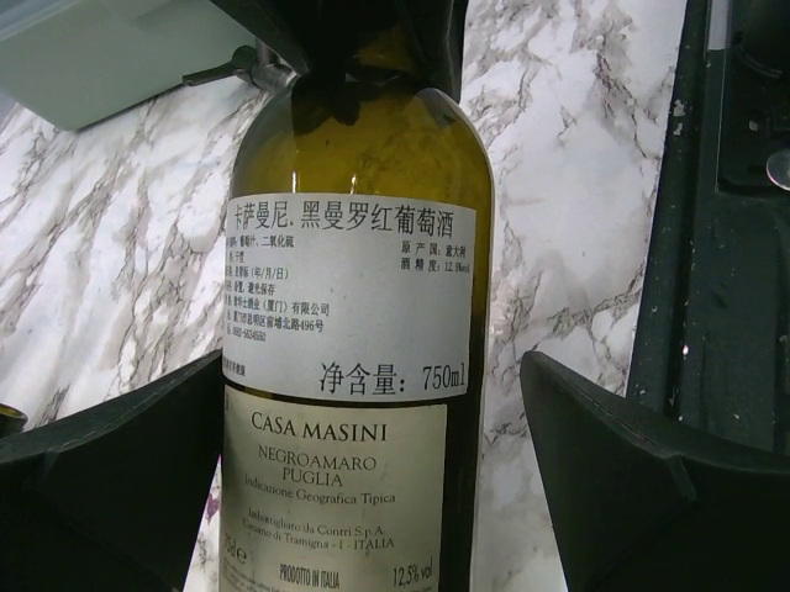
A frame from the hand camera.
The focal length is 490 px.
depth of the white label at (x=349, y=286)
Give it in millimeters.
106 mm.

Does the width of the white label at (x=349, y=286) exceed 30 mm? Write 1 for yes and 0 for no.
1

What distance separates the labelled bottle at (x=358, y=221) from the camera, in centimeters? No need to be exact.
11 cm.

